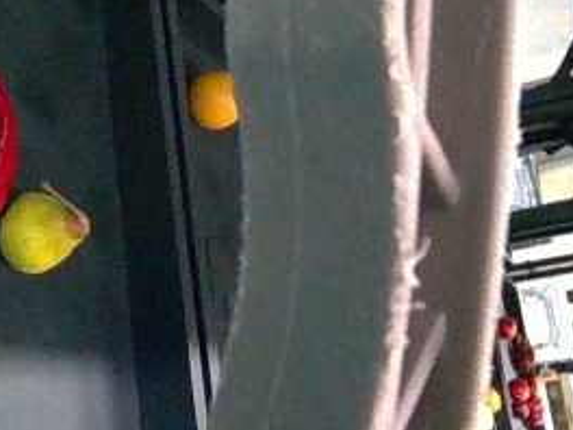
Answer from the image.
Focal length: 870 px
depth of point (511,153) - 0.067m
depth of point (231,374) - 0.065m
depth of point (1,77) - 0.796m
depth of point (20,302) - 0.745m
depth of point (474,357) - 0.067m
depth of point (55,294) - 0.798m
